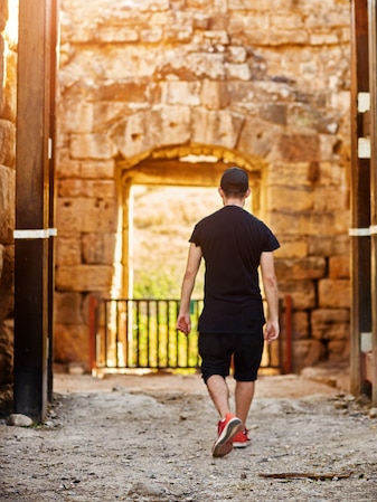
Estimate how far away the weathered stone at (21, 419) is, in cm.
532.6
